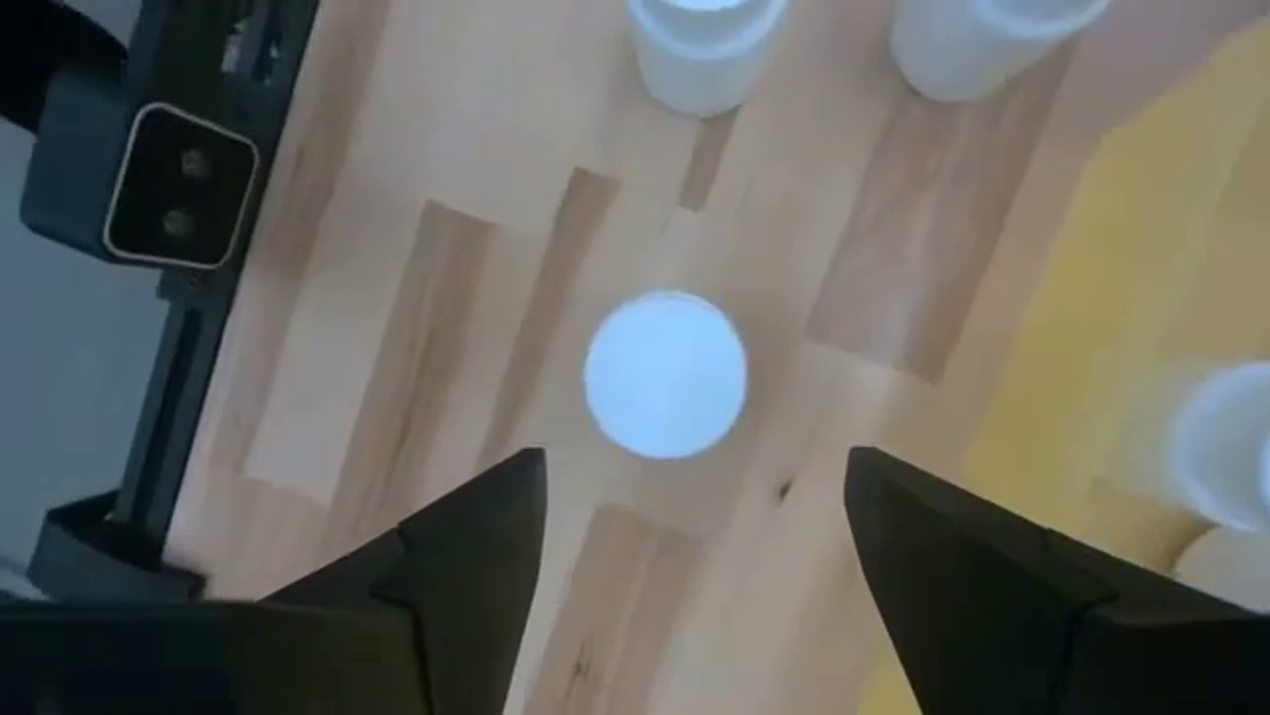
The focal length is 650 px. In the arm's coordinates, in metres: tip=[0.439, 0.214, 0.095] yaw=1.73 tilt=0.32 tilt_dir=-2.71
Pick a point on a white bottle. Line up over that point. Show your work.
White bottle: pixel (967, 42)
Going straight down, the gripper lands at: (699, 437)
Offset right in the image ≈ 0.067 m
Offset up in the image ≈ 0.097 m
Image right, in the arm's axes = (cos(yaw), sin(yaw)) = (cos(1.73), sin(1.73)) = (-0.159, 0.987)
Image up, in the arm's axes = (-sin(yaw), cos(yaw)) = (-0.987, -0.159)
Move = offset right · image right + offset up · image up = 0.067 · (-0.159, 0.987) + 0.097 · (-0.987, -0.159) = (-0.106, 0.051) m
Goal = tip + move = (0.439, 0.214) + (-0.106, 0.051) = (0.333, 0.265) m
Length of the move = √((-0.106)² + 0.051²) = 0.118 m
Lined up before the move (within 0.02 m)? 0.118 ≥ 0.02, so no
